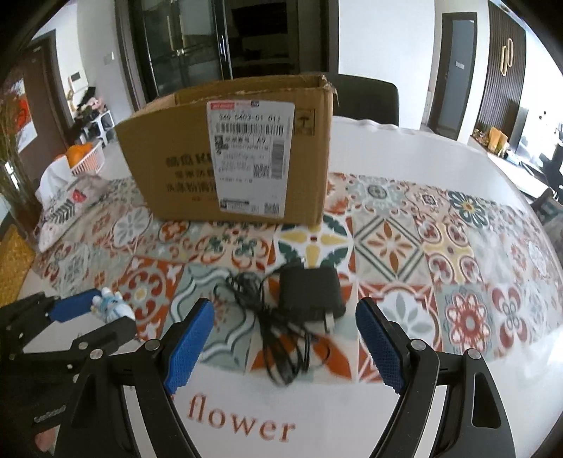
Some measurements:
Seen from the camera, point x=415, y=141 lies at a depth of 43 centimetres.
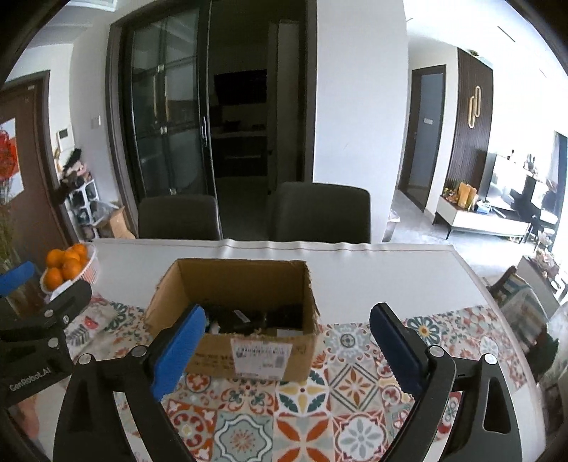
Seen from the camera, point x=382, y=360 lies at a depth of 35 centimetres.
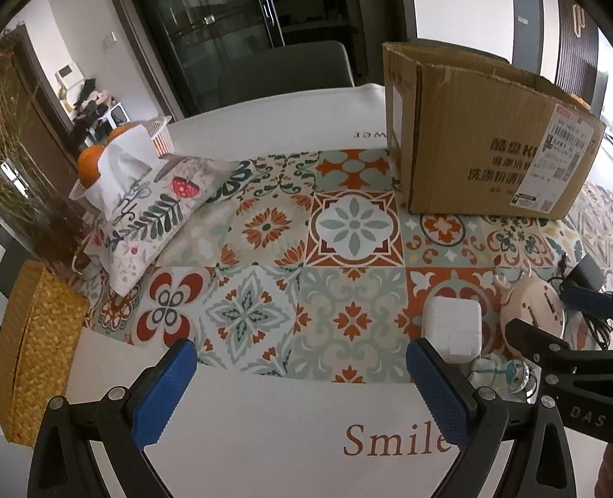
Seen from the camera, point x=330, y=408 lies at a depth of 16 centimetres.
